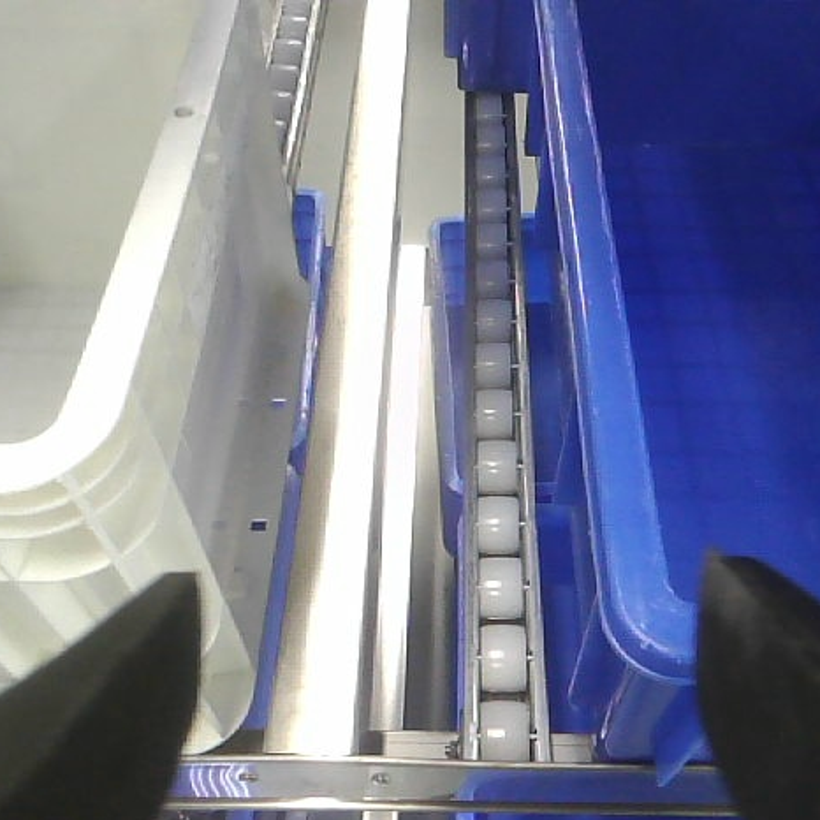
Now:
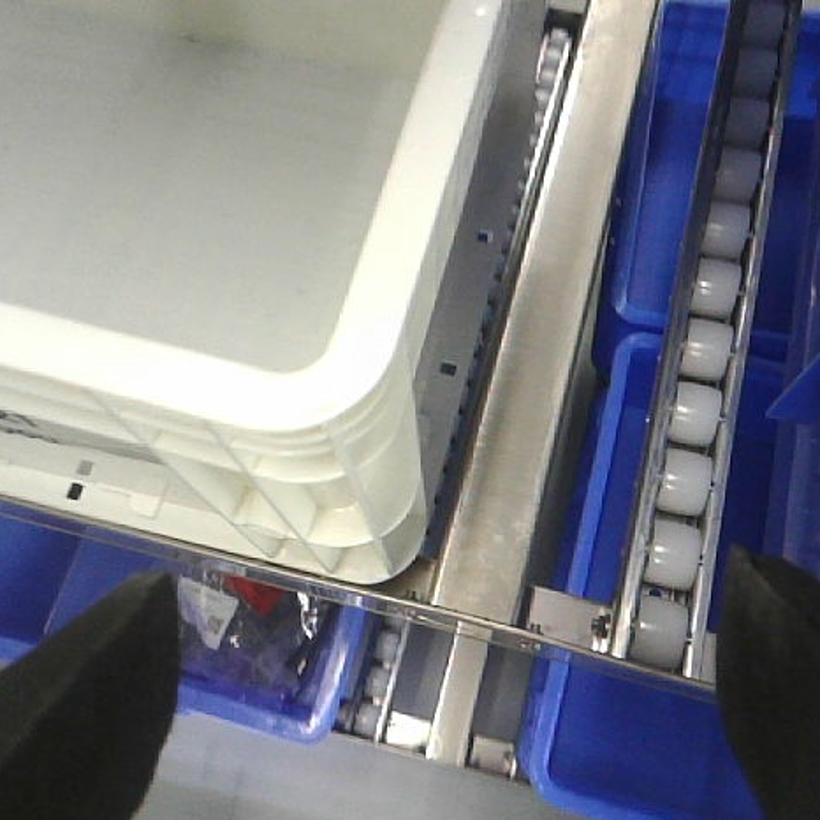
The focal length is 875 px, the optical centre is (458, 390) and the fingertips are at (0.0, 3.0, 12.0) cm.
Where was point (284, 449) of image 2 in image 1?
[32, 526]
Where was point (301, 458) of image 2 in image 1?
[55, 539]
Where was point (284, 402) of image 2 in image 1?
[20, 468]
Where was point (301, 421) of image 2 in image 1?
[37, 481]
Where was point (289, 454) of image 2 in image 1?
[40, 535]
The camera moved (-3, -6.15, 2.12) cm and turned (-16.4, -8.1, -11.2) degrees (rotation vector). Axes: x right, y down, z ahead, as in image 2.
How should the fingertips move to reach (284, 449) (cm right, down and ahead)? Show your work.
Same point in image 1: (32, 526)
Lens distortion: small
With the camera's turn undone = (32, 526) rotated by (16.4, 8.1, 11.2) degrees = (180, 204)
Shift in y = 204 - 449 = -245 px
Pixels from centre = 204 - 390 = -186 px
Depth = (focal length * move down - pixels from centre * move ahead) / shift = (875 * (-6.15) - (-186) * 2.12) / (-245) = (-5381.25 - (-394.32)) / (-245) = -4986.93 / (-245) = 20.4 cm
Right of the camera = (x - centre x) * depth / focal length = (284 - 458) * 20.4 / 875 = -4.1 cm
Down from the camera = (y - centre y) * depth / focal length = (449 - 390) * 20.4 / 875 = 1.4 cm
Offset = (right, down, depth) - fingertips = (-4.1, 1.4, 20.4) - (0.0, 3.0, 12.0) = (-4.1, -1.6, 8.4) cm
Would closing now pinch that exact spot? no
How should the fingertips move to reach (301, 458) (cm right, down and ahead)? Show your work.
Same point in image 1: (55, 539)
Lens distortion: small
With the camera's turn undone = (55, 539) rotated by (16.4, 8.1, 11.2) degrees = (199, 221)
Shift in y = 221 - 458 = -237 px
Pixels from centre = 221 - 390 = -169 px
Depth = (focal length * move down - pixels from centre * move ahead) / shift = (875 * (-6.15) - (-169) * 2.12) / (-237) = (-5381.25 - (-358.28)) / (-237) = -5022.97 / (-237) = 21.2 cm
Right of the camera = (x - centre x) * depth / focal length = (301 - 458) * 21.2 / 875 = -3.8 cm
Down from the camera = (y - centre y) * depth / focal length = (458 - 390) * 21.2 / 875 = 1.6 cm
Offset = (right, down, depth) - fingertips = (-3.8, 1.6, 21.2) - (0.0, 3.0, 12.0) = (-3.8, -1.4, 9.2) cm
Would closing now pinch that exact spot? no
